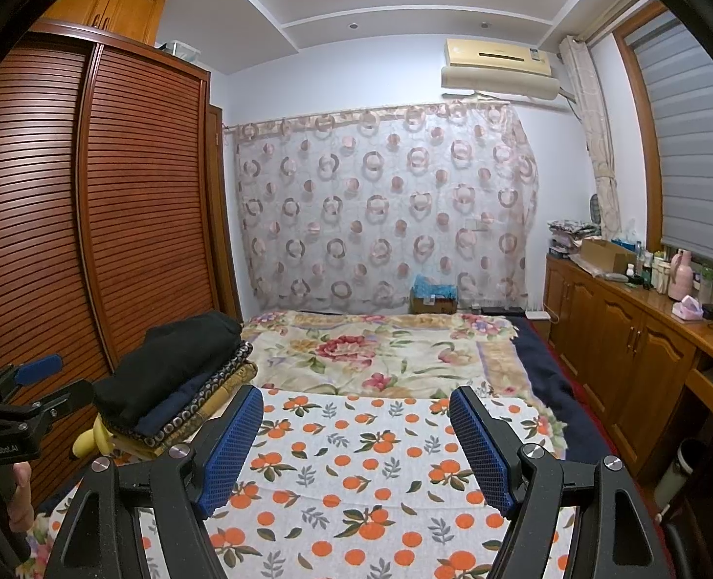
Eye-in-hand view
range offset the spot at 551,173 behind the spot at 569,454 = 122.3 cm.
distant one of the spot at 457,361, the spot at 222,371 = The spot at 457,361.
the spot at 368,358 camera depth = 121.1 cm.
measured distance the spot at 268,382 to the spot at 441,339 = 76.5 cm.
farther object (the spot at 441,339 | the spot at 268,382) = The spot at 441,339.
